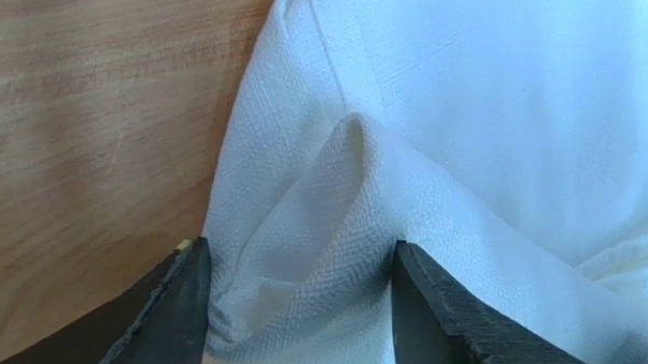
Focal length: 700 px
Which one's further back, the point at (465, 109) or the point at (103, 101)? That's the point at (465, 109).
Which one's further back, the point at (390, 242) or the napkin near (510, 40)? That's the napkin near (510, 40).
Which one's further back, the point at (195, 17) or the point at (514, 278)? That's the point at (514, 278).
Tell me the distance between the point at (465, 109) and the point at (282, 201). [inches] That's roughly 2.8 inches.
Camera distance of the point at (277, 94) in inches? The point at (277, 94) sits about 6.2 inches away.
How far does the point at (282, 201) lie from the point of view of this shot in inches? It's about 6.2 inches away.
